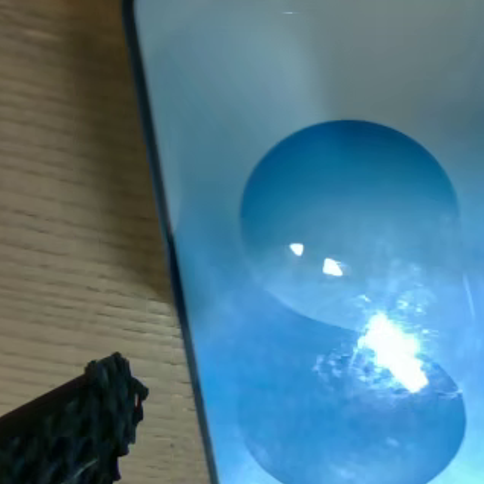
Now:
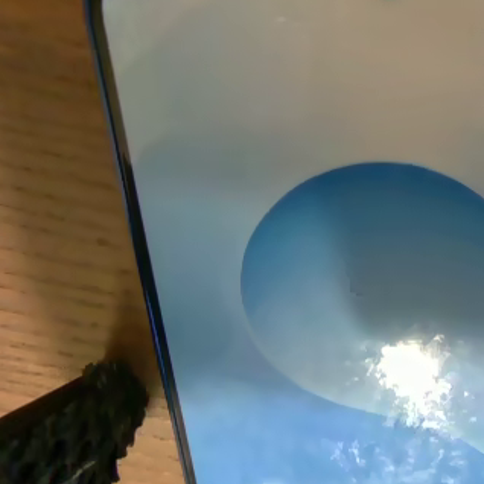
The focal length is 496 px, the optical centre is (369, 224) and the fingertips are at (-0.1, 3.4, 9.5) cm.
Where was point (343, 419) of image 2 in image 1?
[321, 334]
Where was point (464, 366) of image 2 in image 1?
[417, 286]
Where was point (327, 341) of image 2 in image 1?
[308, 267]
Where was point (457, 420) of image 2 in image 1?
[413, 333]
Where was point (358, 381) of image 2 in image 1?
[333, 301]
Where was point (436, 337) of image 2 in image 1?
[393, 262]
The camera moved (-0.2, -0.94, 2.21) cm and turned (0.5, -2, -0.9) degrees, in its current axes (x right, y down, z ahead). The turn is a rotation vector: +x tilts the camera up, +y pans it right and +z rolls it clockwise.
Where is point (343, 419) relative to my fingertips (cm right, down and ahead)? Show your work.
Match in image 1: (321, 334)
Lens distortion: small
Without the rotation = (321, 334) rotated by (-0.5, 2, 0.9) degrees = (337, 338)
Parallax in y = 338 − 419 = -81 px
Pixels from centre = 338 − 224 = 114 px
Depth = (focal length × move down − pixels from centre × move ahead) ÷ parallax = (496 × (-0.94) − 114 × 2.21) ÷ (-81) = (-466.24 − 251.94) ÷ (-81) = -718.18 ÷ (-81) = 8.9 cm
Right of the camera = (x − centre x) × depth ÷ focal length = (343 − 369) × 8.9 ÷ 496 = -0.5 cm
Down from the camera = (y − centre y) × depth ÷ focal length = (419 − 224) × 8.9 ÷ 496 = 3.5 cm
Offset = (right, down, depth) − fingertips = (-0.5, 3.5, 8.9) − (-0.1, 3.4, 9.5) = (-0.4, 0.1, -0.6) cm
Would closing now pinch that exact spot? yes
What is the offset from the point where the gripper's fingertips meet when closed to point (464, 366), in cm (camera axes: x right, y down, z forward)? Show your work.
Match in image 1: (417, 286)
Lens distortion: small
Without the rotation = (417, 286) rotated by (-0.5, 2, 0.9) degrees = (434, 292)
Parallax in y = 292 − 366 = -74 px
Pixels from centre = 292 − 224 = 68 px
Depth = (focal length × move down − pixels from centre × move ahead) ÷ parallax = (496 × (-0.94) − 68 × 2.21) ÷ (-74) = (-466.24 − 150.28) ÷ (-74) = -616.52 ÷ (-74) = 8.3 cm
Right of the camera = (x − centre x) × depth ÷ focal length = (464 − 369) × 8.3 ÷ 496 = 1.6 cm
Down from the camera = (y − centre y) × depth ÷ focal length = (366 − 224) × 8.3 ÷ 496 = 2.4 cm
Offset = (right, down, depth) − fingertips = (1.6, 2.4, 8.3) − (-0.1, 3.4, 9.5) = (1.7, -1.0, -1.2) cm
Would closing now pinch that exact spot? maybe
